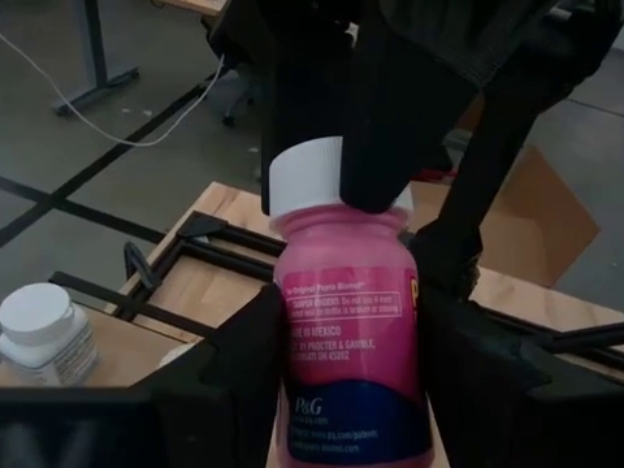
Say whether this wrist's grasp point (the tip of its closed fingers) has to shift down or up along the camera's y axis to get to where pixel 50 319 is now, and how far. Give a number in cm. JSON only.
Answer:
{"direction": "down", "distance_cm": 3.3}

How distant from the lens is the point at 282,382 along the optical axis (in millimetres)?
96

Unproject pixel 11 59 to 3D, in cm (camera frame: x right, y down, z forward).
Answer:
(-201.2, -116.9, 281.4)

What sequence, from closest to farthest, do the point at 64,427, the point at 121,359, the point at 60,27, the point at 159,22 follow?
the point at 64,427 → the point at 121,359 → the point at 60,27 → the point at 159,22

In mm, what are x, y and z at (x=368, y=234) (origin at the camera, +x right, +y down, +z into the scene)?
(13, 0, 97)

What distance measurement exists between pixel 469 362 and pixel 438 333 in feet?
0.041

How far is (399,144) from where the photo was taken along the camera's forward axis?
0.090 meters

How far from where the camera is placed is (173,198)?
2.069 m

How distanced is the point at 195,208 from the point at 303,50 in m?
0.605

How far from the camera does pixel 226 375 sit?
0.063 metres

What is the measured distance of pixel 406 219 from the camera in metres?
0.105

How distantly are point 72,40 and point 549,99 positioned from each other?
147.89 inches

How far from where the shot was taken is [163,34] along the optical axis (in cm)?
364.7

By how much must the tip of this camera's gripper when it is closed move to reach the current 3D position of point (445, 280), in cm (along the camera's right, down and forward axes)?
(14.8, 3.5, 39.0)

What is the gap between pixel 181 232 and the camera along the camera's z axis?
638 millimetres

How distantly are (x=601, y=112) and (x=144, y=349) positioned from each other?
5076 mm

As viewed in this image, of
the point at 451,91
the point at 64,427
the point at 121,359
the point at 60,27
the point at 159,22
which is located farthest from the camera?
the point at 159,22

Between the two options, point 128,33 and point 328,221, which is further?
point 128,33

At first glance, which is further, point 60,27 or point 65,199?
point 60,27

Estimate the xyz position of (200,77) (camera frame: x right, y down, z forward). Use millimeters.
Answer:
(-829, -1169, 3150)

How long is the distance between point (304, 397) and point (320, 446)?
0.010 metres

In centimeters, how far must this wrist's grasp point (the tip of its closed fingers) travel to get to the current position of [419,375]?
2.4

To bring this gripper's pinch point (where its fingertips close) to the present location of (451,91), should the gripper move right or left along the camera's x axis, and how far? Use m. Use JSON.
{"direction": "right", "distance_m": 0.019}

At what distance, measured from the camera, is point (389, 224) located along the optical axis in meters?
0.101

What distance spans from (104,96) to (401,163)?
3046mm

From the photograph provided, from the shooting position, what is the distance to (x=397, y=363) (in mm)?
88

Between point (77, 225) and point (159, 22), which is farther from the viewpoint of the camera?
point (159, 22)
